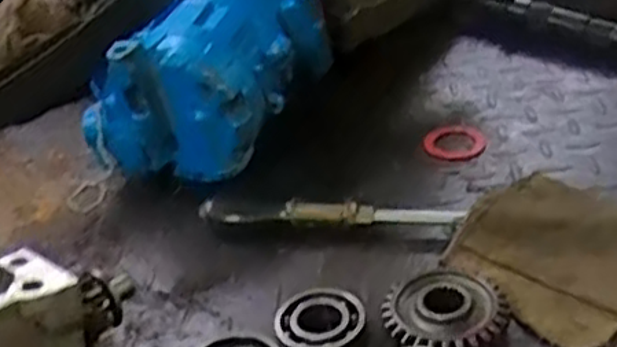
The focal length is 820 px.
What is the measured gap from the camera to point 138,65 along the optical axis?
546 mm

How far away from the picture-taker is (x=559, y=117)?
2.111ft

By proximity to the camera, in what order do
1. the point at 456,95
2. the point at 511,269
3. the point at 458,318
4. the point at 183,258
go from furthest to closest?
the point at 456,95 > the point at 183,258 > the point at 511,269 > the point at 458,318

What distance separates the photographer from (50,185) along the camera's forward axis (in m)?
0.622

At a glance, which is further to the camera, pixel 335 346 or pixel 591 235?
pixel 591 235

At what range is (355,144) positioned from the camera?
2.055ft

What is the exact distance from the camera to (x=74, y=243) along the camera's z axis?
56.5cm

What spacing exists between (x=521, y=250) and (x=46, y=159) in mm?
376

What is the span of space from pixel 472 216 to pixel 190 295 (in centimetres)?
18.3

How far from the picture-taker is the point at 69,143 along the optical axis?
2.219 feet

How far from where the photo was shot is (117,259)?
54.5 cm

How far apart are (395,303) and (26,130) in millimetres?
392

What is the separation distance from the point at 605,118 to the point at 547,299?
0.234 m

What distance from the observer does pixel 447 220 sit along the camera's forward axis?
0.527m

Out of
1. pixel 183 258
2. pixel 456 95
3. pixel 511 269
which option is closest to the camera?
pixel 511 269

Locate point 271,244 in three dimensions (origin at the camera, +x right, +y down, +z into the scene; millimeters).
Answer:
(-24, 46, 537)

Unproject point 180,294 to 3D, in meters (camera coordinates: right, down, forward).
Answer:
(-0.079, 0.075, 0.515)

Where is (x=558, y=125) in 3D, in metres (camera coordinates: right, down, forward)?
(0.194, -0.037, 0.631)

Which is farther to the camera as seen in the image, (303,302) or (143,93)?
(143,93)

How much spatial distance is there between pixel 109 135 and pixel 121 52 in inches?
3.02

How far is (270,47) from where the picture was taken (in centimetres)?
60.0

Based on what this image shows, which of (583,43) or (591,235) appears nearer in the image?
(591,235)

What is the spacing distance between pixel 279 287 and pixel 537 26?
1.292 feet
